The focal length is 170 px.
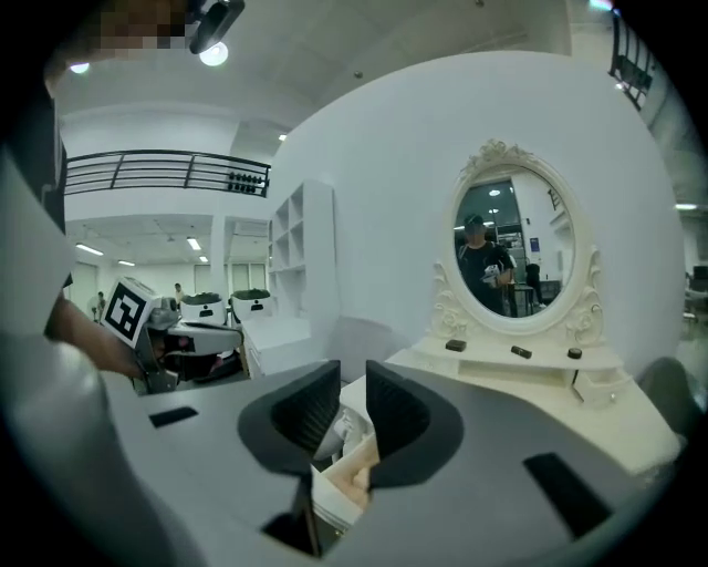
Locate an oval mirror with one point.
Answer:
[513, 250]

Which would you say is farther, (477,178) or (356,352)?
(356,352)

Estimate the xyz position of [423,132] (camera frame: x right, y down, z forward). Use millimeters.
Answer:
(356, -762, 648)

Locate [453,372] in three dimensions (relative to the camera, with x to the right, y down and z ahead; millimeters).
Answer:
(350, 320, 494)

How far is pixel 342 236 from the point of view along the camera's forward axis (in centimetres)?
116.3

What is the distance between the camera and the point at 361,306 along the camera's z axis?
1.045 meters

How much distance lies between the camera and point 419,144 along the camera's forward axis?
674 millimetres

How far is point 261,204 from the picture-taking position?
2621 mm

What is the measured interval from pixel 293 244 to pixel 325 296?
0.520m

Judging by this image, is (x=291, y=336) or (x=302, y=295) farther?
(x=302, y=295)

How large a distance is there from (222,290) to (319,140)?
2531 mm

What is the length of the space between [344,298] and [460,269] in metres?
0.771

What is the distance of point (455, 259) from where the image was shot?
585 mm

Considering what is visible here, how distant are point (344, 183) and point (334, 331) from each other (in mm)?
1083

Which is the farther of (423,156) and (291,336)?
(291,336)

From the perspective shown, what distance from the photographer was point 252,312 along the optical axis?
1972mm

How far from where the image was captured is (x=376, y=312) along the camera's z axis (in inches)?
37.54

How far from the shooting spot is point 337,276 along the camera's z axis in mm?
1213
